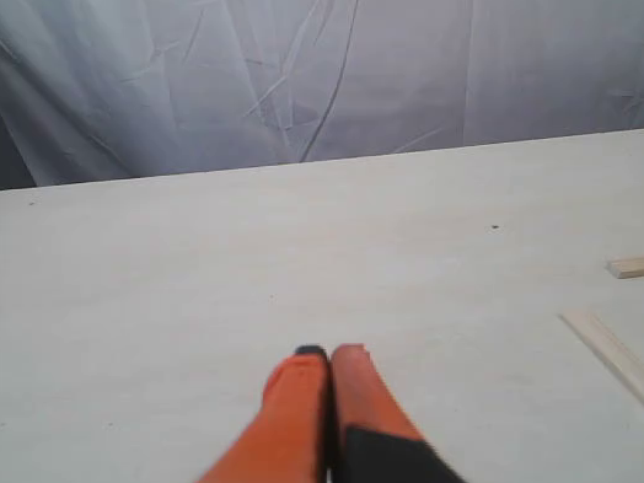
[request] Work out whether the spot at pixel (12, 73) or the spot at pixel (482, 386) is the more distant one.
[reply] That's the spot at pixel (12, 73).
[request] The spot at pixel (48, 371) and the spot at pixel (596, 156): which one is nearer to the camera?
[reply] The spot at pixel (48, 371), by the look of it.
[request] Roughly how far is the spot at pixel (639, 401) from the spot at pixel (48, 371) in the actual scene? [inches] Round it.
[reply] Roughly 15 inches in a straight line.
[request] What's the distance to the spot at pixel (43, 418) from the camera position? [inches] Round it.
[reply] Maybe 15 inches.
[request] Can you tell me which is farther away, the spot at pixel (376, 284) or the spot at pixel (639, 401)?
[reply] I'd go with the spot at pixel (376, 284).
